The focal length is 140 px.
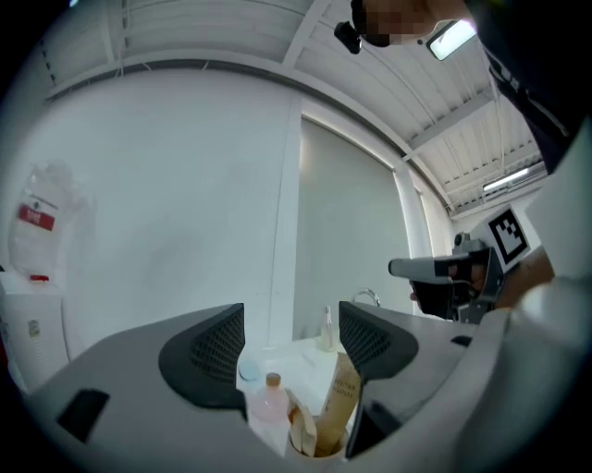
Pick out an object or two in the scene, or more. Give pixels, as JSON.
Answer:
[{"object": "cup", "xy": [314, 450]}]

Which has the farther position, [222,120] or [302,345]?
[222,120]

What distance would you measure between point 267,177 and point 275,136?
1.095 ft

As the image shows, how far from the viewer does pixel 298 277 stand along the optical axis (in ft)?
2.417

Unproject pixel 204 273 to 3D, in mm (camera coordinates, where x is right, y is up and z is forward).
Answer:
(-314, -129, 425)

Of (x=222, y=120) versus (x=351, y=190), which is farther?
(x=351, y=190)

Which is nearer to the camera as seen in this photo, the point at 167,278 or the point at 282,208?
the point at 167,278

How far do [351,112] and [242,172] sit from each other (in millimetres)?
1709

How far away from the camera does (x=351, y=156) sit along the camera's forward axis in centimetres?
133.4

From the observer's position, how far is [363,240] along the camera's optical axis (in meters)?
1.050

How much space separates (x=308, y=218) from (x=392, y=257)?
959 mm

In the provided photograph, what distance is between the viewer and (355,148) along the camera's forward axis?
1.441m

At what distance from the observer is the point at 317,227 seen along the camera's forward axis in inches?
34.84

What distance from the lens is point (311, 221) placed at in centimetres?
87.6

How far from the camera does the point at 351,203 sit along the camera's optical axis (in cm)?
110.2

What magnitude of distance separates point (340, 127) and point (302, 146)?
693 mm

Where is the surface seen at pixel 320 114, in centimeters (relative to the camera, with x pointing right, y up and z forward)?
(25.4, 127.8, 117.0)

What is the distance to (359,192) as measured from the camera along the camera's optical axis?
1.193 metres
